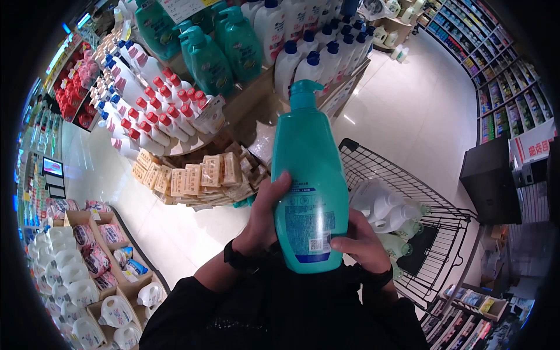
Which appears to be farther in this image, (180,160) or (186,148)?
(180,160)

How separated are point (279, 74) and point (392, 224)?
72.4 cm

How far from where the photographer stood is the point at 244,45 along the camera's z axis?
0.354 meters

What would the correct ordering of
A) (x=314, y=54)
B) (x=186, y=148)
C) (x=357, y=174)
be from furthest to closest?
(x=357, y=174)
(x=186, y=148)
(x=314, y=54)

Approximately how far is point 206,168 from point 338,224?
0.389 metres

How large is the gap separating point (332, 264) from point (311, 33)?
65.4 cm

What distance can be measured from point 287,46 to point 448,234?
103.9 cm

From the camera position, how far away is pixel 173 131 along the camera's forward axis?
1.274ft

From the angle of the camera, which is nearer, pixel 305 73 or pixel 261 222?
pixel 261 222

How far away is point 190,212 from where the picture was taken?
134.7 centimetres

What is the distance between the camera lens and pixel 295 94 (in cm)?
21.6

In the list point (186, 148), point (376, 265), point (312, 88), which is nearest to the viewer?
point (312, 88)

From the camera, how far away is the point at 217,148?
67.9cm

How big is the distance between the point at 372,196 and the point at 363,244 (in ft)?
1.752

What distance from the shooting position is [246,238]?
0.796 feet

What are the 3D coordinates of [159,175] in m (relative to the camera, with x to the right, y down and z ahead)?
(-0.428, -0.021, 0.482)

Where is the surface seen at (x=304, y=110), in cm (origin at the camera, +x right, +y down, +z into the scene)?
(2.0, -9.1, 21.6)

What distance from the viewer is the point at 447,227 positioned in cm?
61.1

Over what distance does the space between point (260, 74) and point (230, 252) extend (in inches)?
21.11

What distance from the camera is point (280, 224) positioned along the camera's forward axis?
0.227 m

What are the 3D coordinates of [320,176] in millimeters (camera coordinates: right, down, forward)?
(37, -7, 210)

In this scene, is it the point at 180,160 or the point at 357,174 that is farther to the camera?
the point at 357,174

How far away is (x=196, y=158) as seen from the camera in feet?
2.215
